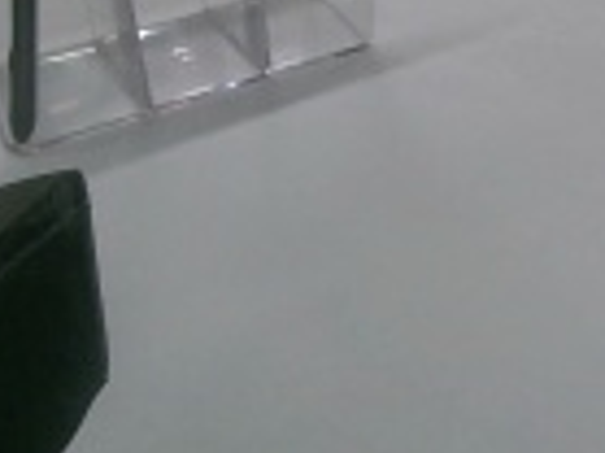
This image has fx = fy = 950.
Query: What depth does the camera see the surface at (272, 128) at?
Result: 30.3 cm
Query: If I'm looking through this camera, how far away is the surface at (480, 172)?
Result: 27.8 cm
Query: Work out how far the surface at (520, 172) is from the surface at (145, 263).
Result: 10.9 cm
